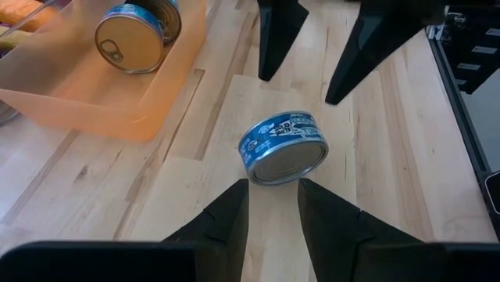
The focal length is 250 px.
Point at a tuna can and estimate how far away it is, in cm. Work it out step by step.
Position in the image: (283, 146)
Opposite edges: (244, 167), (319, 129)
Apparent span = √((319 − 244)² + (167 − 129)²) = 84 px
True span ≈ 7.6 cm
Distance = focal length × true span / apparent span = 250 × 7.6 / 84 = 22.6 cm
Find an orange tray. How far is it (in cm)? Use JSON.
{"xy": [66, 89], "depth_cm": 35.5}
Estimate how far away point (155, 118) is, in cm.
30.0
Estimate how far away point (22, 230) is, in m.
0.245
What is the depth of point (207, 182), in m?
0.280
